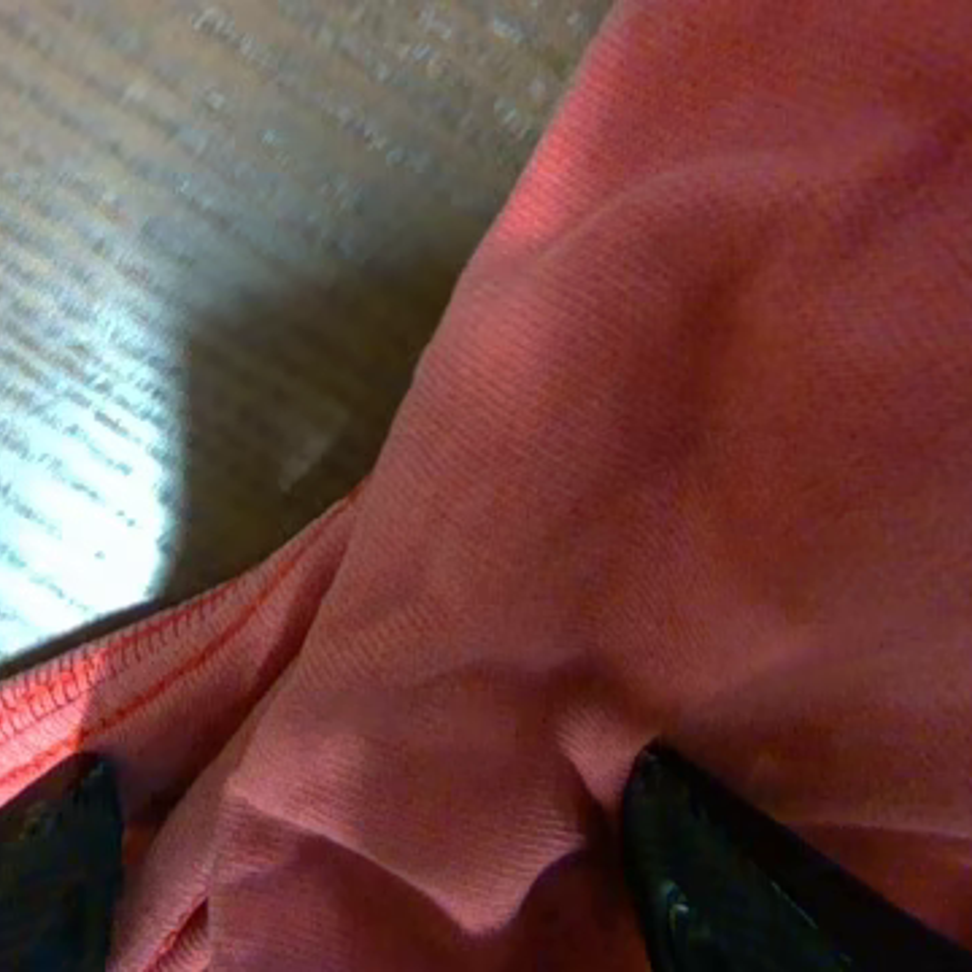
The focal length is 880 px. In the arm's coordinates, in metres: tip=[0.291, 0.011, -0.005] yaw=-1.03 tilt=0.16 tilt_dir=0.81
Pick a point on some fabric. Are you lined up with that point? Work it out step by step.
Fabric: pixel (787, 514)
Where the gripper would land: (361, 799)
Gap right in the image ≈ 0.041 m
Gap up in the image ≈ 0.034 m
Image right, in the arm's axes = (cos(yaw), sin(yaw)) = (cos(-1.03), sin(-1.03)) = (0.515, -0.857)
Image up, in the arm's axes = (-sin(yaw), cos(yaw)) = (0.857, 0.515)
Move = gap right × image right + gap up × image up = 0.041 × (0.515, -0.857) + 0.034 × (0.857, 0.515) = (0.050, -0.018) m
Goal = tip + move = (0.291, 0.011) + (0.050, -0.018) = (0.341, -0.007) m
Length of the move = √(0.050² + (-0.018)²) = 0.053 m
Lined up (within 0.02 m)? 0.053 ≥ 0.02, so no
